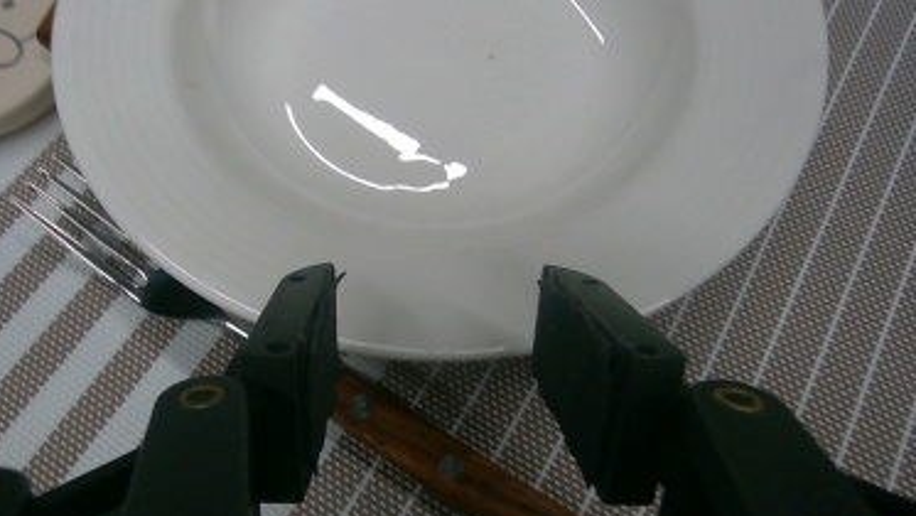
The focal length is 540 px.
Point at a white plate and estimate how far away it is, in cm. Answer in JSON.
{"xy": [440, 143], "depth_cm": 16.7}
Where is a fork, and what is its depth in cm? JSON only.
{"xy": [65, 207], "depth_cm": 16.9}
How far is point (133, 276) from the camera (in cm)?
16.0
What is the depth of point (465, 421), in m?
0.146
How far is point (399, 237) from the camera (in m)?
0.142
